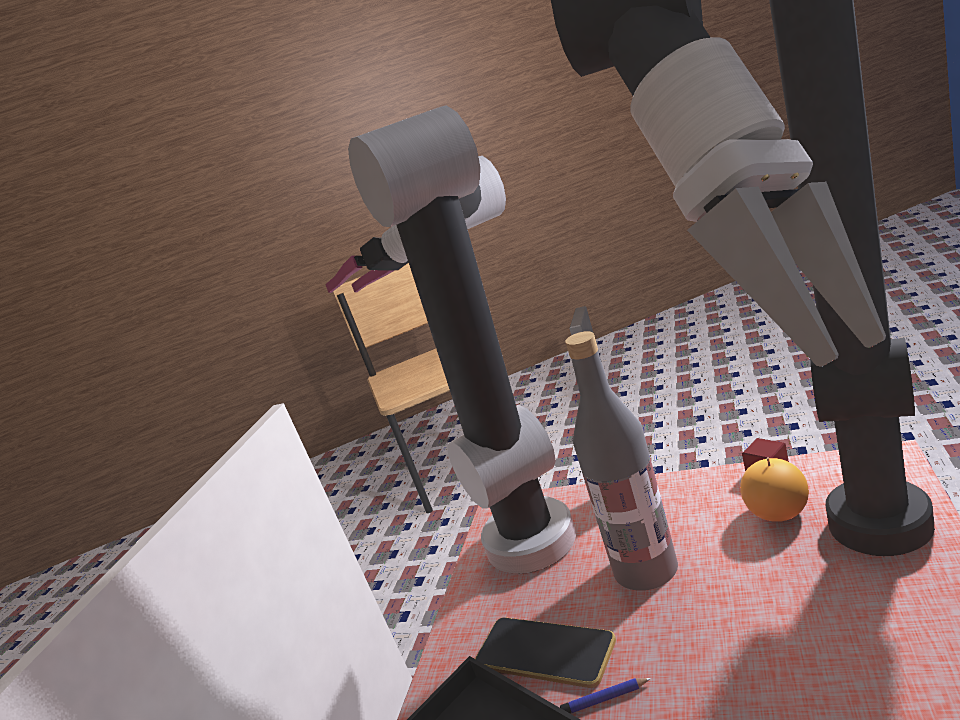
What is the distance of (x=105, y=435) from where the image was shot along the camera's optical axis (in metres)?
3.18

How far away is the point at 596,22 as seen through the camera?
46.6 cm

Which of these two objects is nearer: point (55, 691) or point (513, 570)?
point (55, 691)

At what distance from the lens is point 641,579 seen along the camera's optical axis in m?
0.79

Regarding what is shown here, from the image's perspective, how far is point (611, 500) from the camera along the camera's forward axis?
75.7 centimetres

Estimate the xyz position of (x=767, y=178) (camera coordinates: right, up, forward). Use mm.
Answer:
(169, 107, 417)

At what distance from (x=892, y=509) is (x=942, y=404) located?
1.90 meters

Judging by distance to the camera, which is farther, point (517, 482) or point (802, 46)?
point (517, 482)

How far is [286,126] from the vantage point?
302.3 centimetres

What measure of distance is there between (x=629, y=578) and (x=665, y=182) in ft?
10.12

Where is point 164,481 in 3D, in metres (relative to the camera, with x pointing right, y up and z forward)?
(-1.472, -0.567, 3.306)

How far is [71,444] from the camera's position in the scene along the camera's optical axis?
3149mm

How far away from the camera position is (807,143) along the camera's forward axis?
601 millimetres

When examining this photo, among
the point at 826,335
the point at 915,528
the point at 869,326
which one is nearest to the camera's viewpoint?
the point at 826,335

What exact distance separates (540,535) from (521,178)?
2.70 meters

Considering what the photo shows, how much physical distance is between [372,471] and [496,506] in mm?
2323

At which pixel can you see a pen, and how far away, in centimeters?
(603,695), 67.8 centimeters

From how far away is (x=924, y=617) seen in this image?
656 millimetres
